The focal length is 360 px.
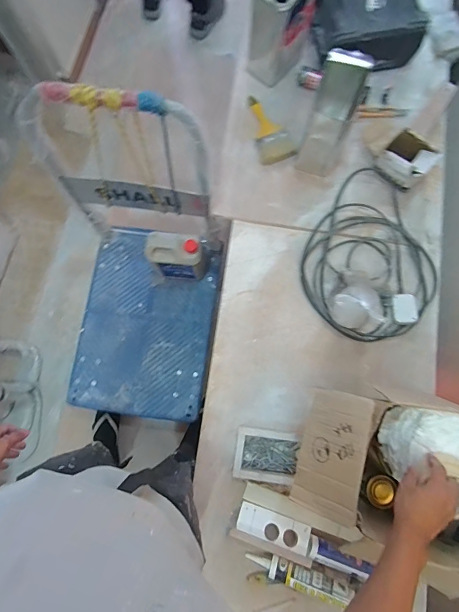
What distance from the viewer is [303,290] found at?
3.290 feet

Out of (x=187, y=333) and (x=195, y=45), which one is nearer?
(x=187, y=333)

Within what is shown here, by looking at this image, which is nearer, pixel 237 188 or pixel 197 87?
pixel 237 188

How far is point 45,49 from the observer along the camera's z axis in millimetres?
1453

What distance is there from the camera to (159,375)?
130.0 centimetres

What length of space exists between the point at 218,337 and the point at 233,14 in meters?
1.661

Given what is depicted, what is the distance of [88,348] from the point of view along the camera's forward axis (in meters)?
1.316

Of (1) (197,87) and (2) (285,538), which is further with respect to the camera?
(1) (197,87)

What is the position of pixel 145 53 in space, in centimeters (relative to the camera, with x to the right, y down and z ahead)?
(-38.3, -115.6, 164.5)

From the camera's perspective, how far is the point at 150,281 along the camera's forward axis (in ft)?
4.423

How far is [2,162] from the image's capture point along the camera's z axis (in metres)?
1.630

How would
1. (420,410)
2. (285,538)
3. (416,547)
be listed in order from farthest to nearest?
1. (285,538)
2. (420,410)
3. (416,547)

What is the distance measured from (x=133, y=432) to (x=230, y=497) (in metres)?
0.649

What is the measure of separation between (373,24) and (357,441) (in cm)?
102.9

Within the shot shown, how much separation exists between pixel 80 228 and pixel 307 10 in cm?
114.0

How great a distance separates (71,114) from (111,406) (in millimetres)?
1314

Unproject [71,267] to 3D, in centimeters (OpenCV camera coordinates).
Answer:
(-66.7, -16.5, 152.0)

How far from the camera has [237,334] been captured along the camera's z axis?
98.2cm

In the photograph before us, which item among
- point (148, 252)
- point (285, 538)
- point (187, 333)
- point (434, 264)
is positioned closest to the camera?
point (285, 538)

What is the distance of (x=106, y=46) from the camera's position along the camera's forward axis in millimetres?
1743

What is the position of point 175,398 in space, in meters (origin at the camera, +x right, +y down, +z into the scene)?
(-0.192, 0.332, 1.289)

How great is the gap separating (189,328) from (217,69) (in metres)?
1.183

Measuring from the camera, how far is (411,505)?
0.573m
